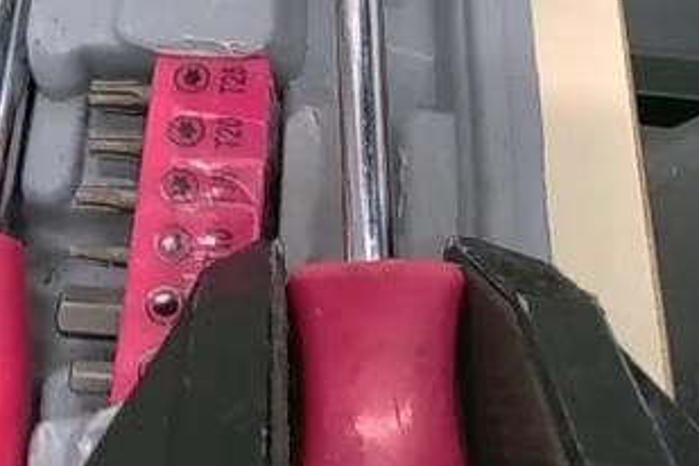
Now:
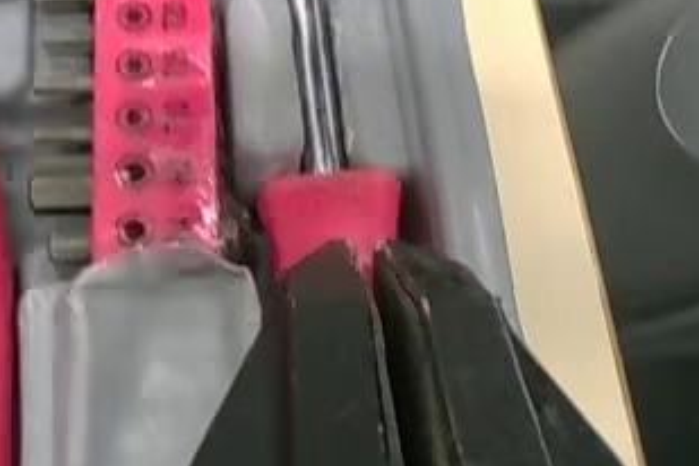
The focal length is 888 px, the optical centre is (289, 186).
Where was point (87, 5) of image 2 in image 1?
[141, 112]
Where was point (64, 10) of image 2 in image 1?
[118, 113]
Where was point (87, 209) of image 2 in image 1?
[113, 339]
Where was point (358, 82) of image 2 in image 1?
[422, 219]
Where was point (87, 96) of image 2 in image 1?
[129, 212]
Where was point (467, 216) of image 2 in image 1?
hidden
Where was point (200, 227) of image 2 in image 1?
hidden
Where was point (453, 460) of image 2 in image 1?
on the gripper
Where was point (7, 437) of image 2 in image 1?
out of view
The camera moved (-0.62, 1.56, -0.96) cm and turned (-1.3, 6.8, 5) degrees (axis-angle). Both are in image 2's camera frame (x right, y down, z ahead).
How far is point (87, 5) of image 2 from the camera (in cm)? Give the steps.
In image 1: (141, 112)
Lens distortion: small
Without the rotation = (141, 112) rotated by (1.3, -6.8, -5) degrees = (23, 108)
Parallax in y = 108 - 5 = 103 px
Pixels from centre = 108 - 186 = -78 px
Depth = (focal length * move down - pixels from centre * move ahead) / parallax = (888 * 1.56 - (-78) * (-0.96)) / 103 = (1385.28 - 74.88) / 103 = 1310.4 / 103 = 12.7 cm
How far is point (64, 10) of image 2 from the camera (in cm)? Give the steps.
In image 1: (118, 113)
Lens distortion: small
Without the rotation = (118, 113) rotated by (1.3, -6.8, -5) degrees = (-2, 110)
Parallax in y = 110 - 10 = 100 px
Pixels from centre = 110 - 186 = -76 px
Depth = (focal length * move down - pixels from centre * move ahead) / parallax = (888 * 1.56 - (-76) * (-0.96)) / 100 = (1385.28 - 72.96) / 100 = 1312.32 / 100 = 13.1 cm
